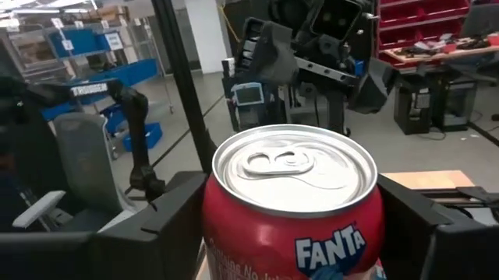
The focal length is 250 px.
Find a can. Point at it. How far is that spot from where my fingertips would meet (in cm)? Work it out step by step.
Where the fingertips would meet: at (275, 184), depth: about 10.9 cm
Can: at (293, 222), depth: about 6.3 cm
Ahead = object depth - fingertip depth = 6.3 - 10.9 = -4.6 cm
Right of the fingertips: about 0.0 cm
Down from the fingertips: about 0.2 cm
Straight-line distance = sqrt(ahead^2 + right^2 + down^2) = sqrt((-4.6)^2 + 0.0^2 + 0.2^2) = 4.6 cm
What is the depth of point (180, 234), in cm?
7.8
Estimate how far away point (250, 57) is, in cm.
26.6
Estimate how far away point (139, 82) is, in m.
3.956
